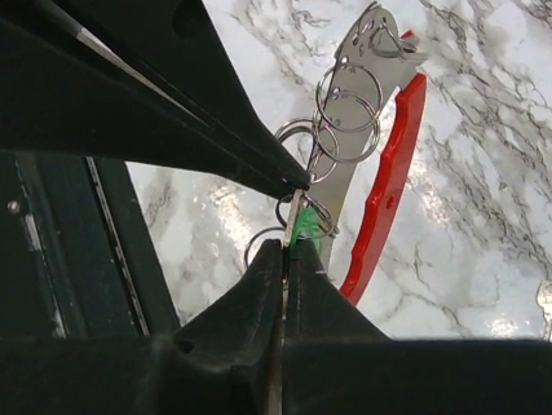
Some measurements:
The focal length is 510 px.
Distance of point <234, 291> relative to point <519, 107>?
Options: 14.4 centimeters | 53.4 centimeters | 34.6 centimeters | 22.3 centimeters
34.6 centimeters
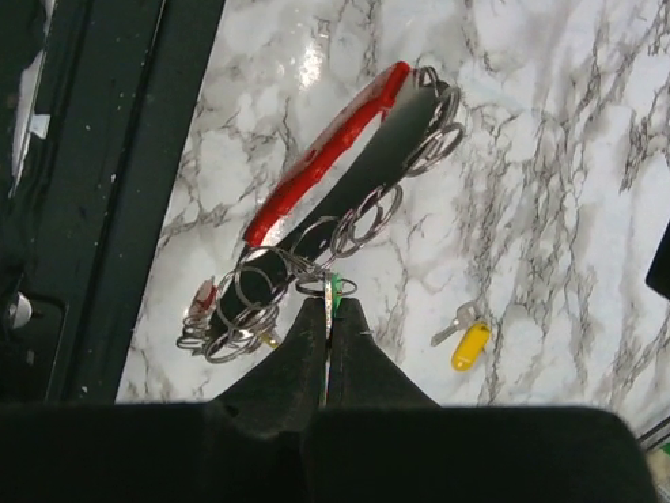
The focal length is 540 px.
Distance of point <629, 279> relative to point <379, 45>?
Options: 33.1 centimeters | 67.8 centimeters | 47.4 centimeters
33.1 centimeters
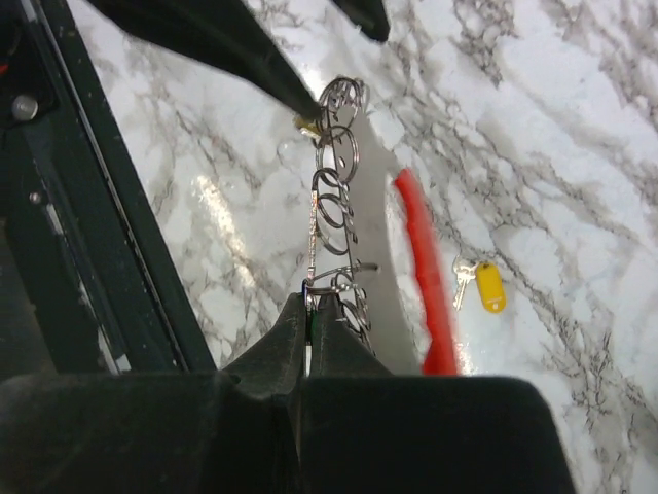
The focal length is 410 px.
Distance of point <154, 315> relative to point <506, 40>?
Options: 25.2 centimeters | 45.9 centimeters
45.9 centimeters
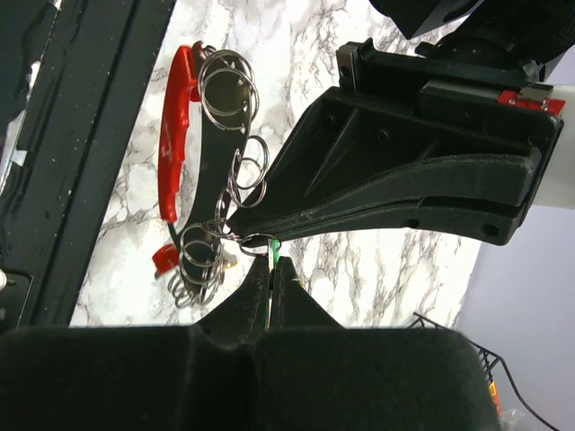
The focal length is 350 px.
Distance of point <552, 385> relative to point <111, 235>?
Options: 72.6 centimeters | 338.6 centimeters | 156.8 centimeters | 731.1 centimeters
72.6 centimeters
